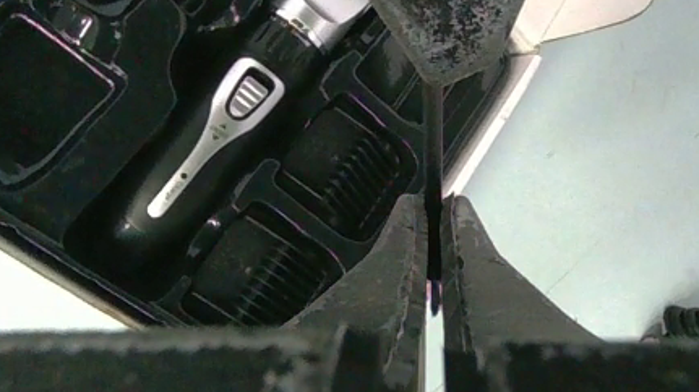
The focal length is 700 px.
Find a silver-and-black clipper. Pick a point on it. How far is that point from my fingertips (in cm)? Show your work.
Where the fingertips would meet: at (436, 208), depth: about 14.9 cm
Silver-and-black clipper: at (192, 161), depth: about 28.4 cm
Forward = object depth - fingertip depth = 28.4 - 14.9 = 13.5 cm
Right of the fingertips: about -10.0 cm
Down from the fingertips: about -0.4 cm
Total distance = sqrt(forward^2 + right^2 + down^2) = sqrt(13.5^2 + (-10.0)^2 + (-0.4)^2) = 16.8 cm
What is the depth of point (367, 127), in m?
0.318
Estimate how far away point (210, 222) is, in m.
0.290
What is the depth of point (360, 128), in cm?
31.8
